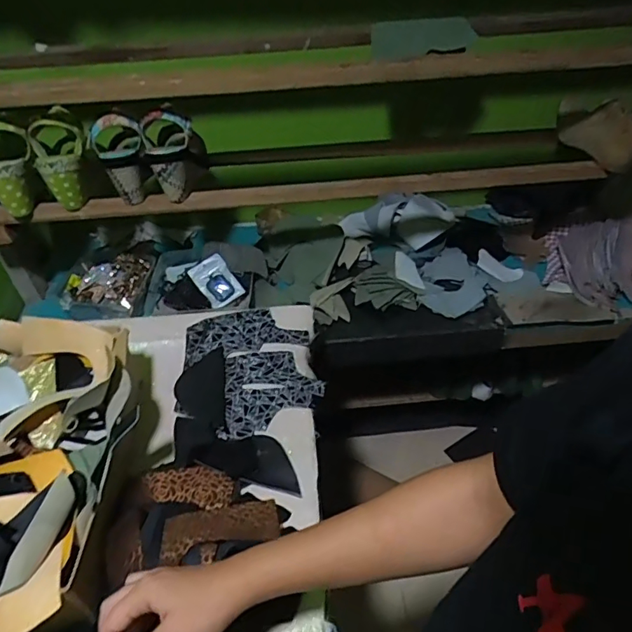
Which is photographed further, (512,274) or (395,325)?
(512,274)

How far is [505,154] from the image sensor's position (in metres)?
1.00

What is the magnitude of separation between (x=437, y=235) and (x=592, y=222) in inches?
13.80

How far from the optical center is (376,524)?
0.37m

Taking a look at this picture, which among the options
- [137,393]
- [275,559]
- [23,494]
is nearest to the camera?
[275,559]

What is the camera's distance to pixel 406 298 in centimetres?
97.2

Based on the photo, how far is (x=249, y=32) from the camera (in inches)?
32.60

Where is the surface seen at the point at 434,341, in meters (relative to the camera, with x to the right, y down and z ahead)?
(0.225, 0.049, 0.938)

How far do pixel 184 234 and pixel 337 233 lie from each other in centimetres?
37.6

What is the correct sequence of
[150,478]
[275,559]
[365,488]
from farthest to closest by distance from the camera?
[365,488]
[150,478]
[275,559]

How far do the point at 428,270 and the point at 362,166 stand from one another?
0.821 ft

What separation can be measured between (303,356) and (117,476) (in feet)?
1.01

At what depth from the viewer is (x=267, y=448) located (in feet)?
2.05

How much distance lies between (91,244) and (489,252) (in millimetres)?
908

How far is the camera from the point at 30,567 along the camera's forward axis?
1.398 feet

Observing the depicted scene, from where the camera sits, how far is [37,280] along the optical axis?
1.00 m

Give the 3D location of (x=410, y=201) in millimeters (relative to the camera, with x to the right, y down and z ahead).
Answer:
(198, -239, 1037)

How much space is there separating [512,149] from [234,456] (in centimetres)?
80.0

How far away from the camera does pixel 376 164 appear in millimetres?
987

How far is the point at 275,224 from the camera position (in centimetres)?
113.4

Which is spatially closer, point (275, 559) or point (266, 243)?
point (275, 559)

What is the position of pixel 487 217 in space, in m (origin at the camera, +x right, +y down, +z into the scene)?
(0.405, -0.231, 1.164)

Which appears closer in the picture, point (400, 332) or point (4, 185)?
point (4, 185)
